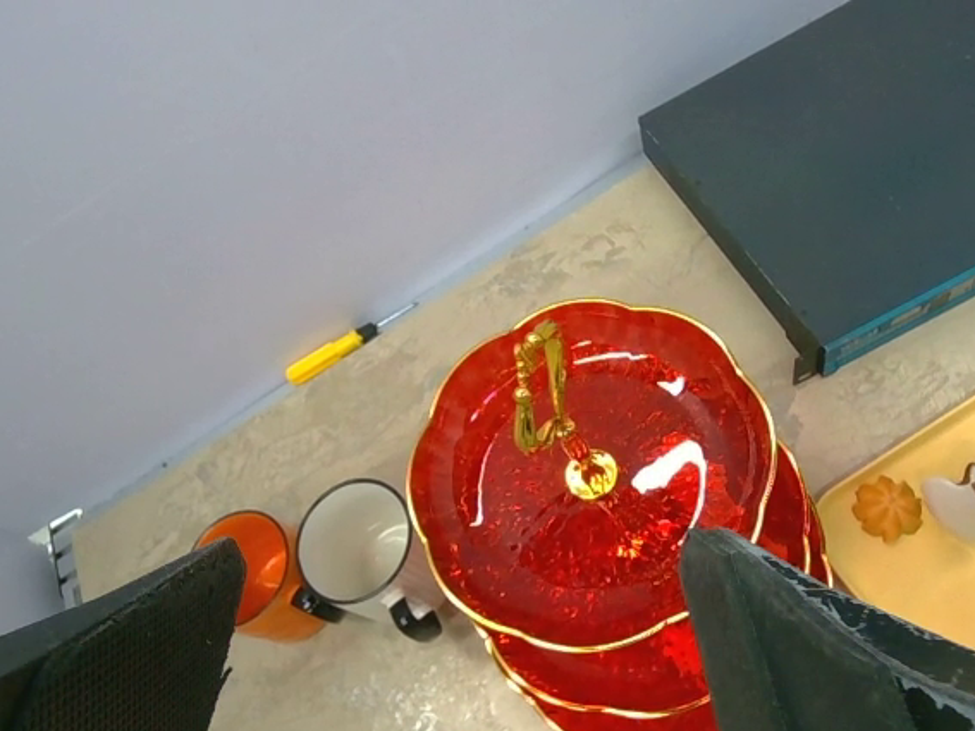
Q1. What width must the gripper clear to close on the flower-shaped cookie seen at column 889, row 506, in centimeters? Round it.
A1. about 4 centimeters

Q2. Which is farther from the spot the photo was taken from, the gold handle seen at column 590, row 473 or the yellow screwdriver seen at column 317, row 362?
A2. the yellow screwdriver

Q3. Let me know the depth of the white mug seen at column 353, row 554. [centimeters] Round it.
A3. about 54 centimeters

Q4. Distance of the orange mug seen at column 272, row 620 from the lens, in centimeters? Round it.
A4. about 53 centimeters

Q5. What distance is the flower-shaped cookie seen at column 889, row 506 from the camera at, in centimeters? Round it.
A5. about 50 centimeters

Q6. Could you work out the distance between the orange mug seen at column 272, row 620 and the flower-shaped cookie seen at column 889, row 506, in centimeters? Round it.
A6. about 44 centimeters

